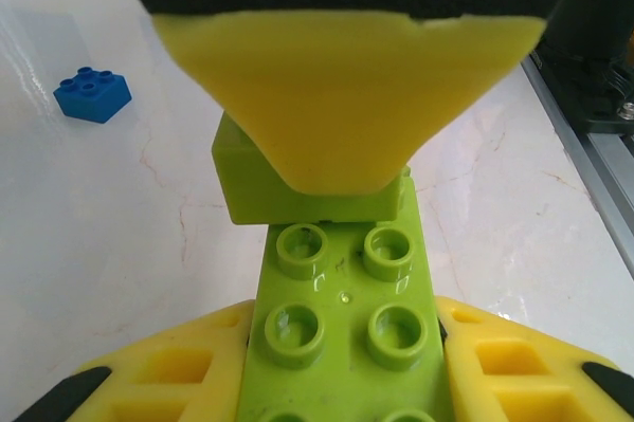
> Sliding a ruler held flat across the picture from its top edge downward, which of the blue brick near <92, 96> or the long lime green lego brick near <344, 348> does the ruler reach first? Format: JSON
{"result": "the blue brick"}
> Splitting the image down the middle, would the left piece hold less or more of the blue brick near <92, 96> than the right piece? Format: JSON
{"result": "more"}
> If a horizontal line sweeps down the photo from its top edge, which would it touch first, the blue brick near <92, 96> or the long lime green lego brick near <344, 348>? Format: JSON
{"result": "the blue brick"}
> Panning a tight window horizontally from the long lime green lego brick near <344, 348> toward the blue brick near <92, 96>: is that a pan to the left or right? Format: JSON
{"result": "left"}
